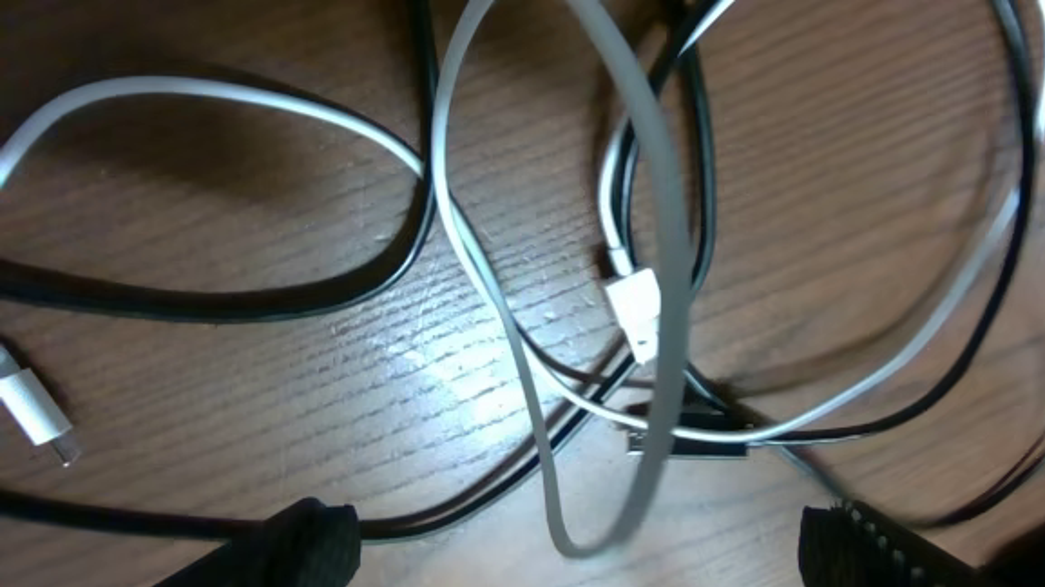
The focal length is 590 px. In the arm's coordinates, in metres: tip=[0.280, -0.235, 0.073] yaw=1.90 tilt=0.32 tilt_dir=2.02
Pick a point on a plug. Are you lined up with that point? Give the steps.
Plug: at (26, 397)
Going straight down, the gripper lands at: (490, 335)
Gap right in the image ≈ -0.109 m
Gap up in the image ≈ -0.001 m
Image right, in the arm's axes = (cos(yaw), sin(yaw)) = (cos(1.90), sin(1.90)) = (-0.323, 0.946)
Image up, in the arm's axes = (-sin(yaw), cos(yaw)) = (-0.946, -0.323)
Move = gap right × image right + gap up × image up = -0.109 × (-0.323, 0.946) + (-0.001) × (-0.946, -0.323) = (0.036, -0.103) m
New position = tip + move = (0.280, -0.235) + (0.036, -0.103) = (0.316, -0.338) m
Length of the move = √(0.036² + (-0.103)²) = 0.109 m
Lined up (within 0.02 m)? 0.109 ≥ 0.02, so no
